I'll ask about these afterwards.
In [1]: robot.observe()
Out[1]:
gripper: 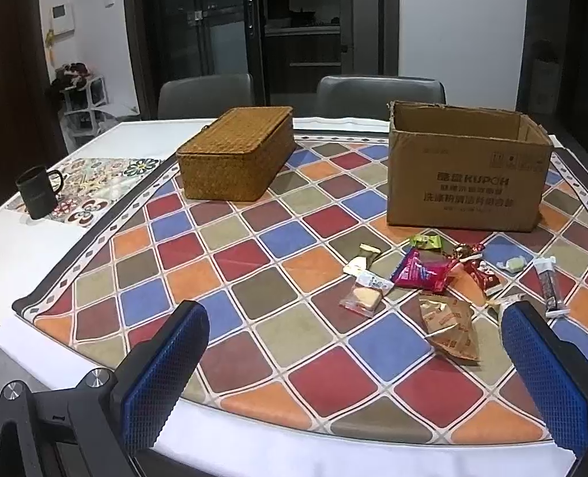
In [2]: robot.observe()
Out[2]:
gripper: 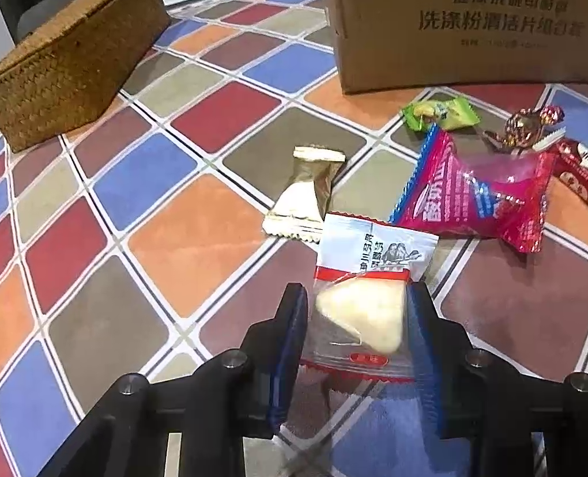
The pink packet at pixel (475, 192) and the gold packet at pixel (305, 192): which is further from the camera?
The gold packet

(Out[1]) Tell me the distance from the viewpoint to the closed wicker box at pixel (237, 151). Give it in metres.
Approx. 0.566 meters

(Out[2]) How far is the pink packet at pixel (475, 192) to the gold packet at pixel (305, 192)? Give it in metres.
Approx. 0.080 meters

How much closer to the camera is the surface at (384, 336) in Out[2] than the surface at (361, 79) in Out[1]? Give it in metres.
0.797 meters

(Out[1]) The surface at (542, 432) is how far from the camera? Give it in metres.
Approx. 0.230 meters

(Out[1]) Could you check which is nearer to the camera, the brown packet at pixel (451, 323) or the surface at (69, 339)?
The brown packet at pixel (451, 323)

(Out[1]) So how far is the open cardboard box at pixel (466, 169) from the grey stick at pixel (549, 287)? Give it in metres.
Approx. 0.192 meters

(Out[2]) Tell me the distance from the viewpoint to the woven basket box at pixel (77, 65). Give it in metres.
Approx. 0.246 meters

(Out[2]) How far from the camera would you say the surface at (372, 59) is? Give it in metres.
Approx. 0.201 meters

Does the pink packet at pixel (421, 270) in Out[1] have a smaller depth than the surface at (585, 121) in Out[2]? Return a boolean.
False

